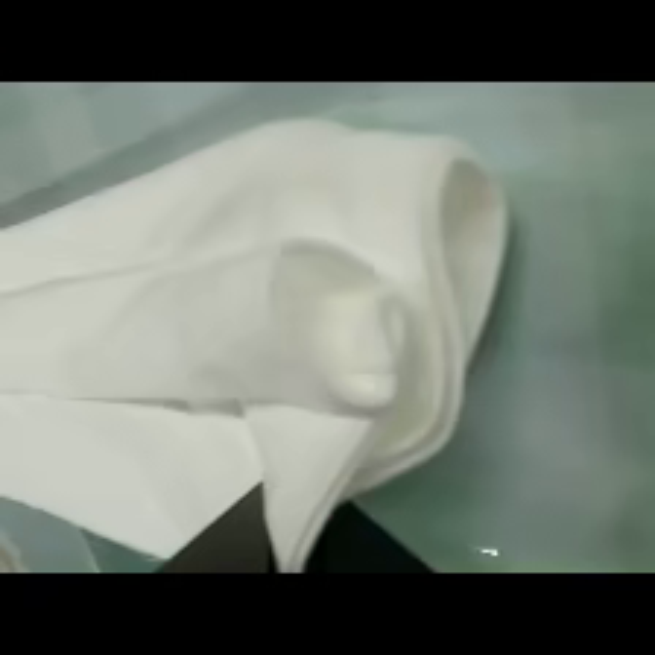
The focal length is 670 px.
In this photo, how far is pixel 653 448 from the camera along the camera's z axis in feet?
0.485

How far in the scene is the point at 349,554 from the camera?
0.456 feet
